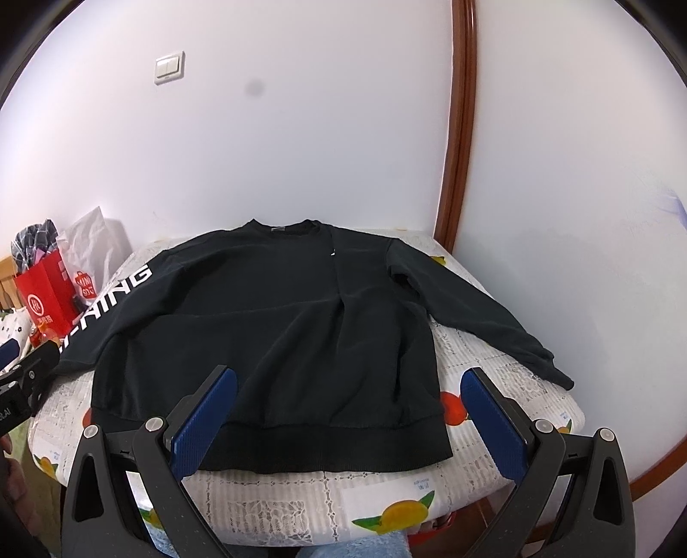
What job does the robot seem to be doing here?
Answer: Laying out or folding clothing.
Can you tell how far the spot at (x=462, y=195) is from the camera, in m?
Answer: 0.719
How far off is the black sweatshirt at pixel (x=275, y=339) from whoever took this picture, in m?
Answer: 0.363
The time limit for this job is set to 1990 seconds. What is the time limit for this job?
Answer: The time limit is 1990 seconds.
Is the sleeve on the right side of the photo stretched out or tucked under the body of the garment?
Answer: It is stretched out to the side.
For this image, determine the depth of the small table at pixel (x=554, y=412). Report lengths in m.
Answer: 0.290
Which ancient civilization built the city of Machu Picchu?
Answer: The Inca civilization built Machu Picchu.
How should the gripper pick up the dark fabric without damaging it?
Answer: Pinch an edge gently and lift slowly.
